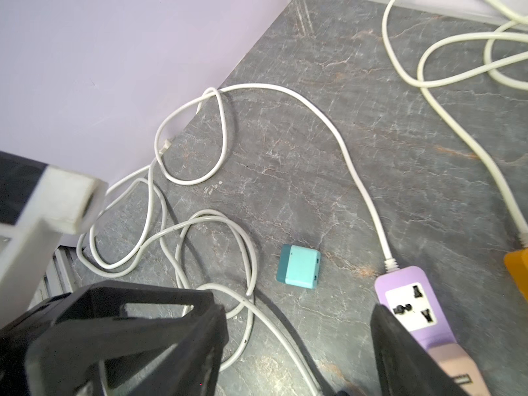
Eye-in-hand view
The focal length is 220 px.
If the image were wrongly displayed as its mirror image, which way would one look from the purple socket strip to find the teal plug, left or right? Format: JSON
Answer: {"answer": "right"}
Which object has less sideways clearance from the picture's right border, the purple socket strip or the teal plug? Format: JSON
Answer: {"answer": "the purple socket strip"}
